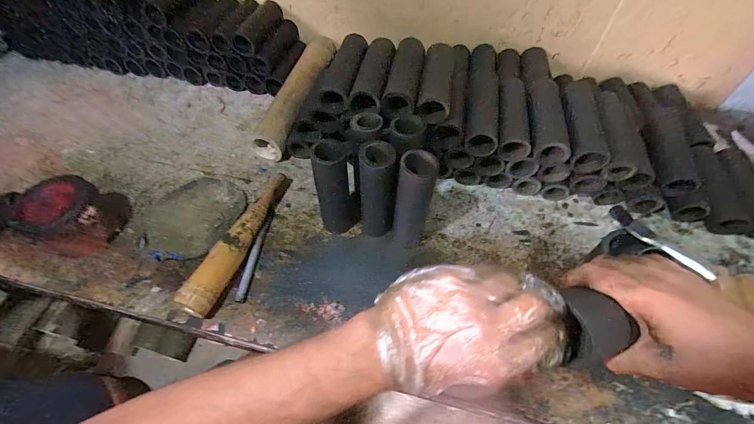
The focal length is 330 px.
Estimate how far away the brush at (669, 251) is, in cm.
46.2
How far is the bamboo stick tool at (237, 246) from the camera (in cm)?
55.2
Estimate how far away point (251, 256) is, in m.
0.54
